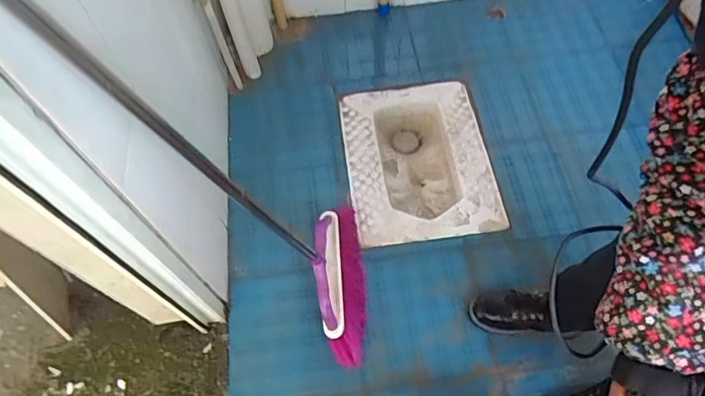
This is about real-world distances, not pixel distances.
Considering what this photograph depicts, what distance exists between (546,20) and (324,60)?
729 millimetres

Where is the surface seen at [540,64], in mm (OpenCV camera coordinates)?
(565, -399, 1449)

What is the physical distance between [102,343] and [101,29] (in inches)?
31.05

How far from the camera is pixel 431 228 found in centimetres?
120.1

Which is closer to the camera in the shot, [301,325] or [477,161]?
[301,325]

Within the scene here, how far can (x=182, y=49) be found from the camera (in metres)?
1.312

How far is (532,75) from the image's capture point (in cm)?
139.8

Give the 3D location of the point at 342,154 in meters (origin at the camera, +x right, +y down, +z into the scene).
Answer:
(-0.028, -0.119, 1.309)

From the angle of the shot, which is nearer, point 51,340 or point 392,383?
point 392,383

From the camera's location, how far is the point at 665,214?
34.9 cm

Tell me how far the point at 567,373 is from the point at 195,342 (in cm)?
82.1

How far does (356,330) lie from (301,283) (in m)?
0.186

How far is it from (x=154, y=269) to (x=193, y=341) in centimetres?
35.8

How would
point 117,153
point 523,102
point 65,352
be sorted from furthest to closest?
point 523,102 > point 65,352 > point 117,153

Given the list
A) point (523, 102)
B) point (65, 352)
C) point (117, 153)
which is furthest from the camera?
point (523, 102)

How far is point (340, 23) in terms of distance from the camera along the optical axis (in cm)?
155.4

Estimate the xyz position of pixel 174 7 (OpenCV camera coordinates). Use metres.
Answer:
(-0.437, -0.467, 1.185)

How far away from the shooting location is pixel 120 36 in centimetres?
126.8

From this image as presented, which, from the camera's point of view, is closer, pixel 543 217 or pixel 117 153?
pixel 117 153

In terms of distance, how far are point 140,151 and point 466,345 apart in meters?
0.816

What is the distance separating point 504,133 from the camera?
1.331 meters

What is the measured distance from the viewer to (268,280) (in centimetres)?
115.7

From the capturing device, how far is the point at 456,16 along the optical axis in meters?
1.525
